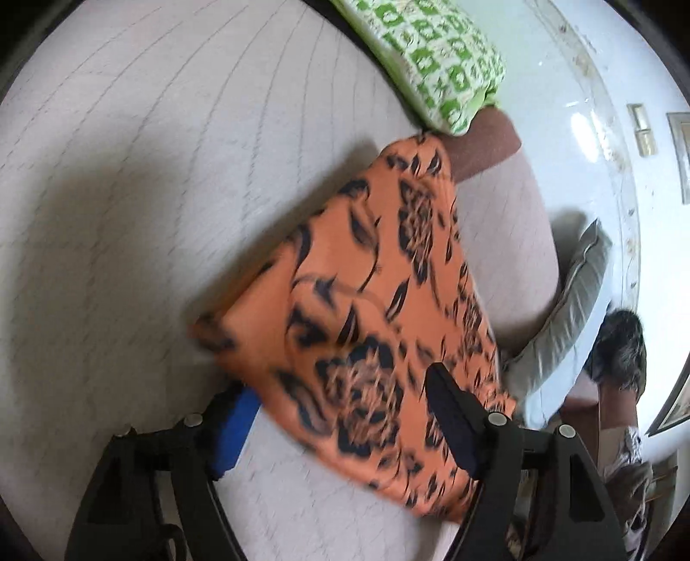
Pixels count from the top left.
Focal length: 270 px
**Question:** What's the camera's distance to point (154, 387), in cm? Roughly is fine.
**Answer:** 8cm

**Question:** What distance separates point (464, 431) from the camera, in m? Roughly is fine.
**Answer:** 0.07m

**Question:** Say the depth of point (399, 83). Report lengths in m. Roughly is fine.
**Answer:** 0.30m

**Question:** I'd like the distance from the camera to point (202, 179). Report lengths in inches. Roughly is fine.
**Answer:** 4in

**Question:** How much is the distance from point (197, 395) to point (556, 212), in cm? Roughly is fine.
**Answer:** 92cm

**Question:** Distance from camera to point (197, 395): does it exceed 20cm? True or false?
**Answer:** False

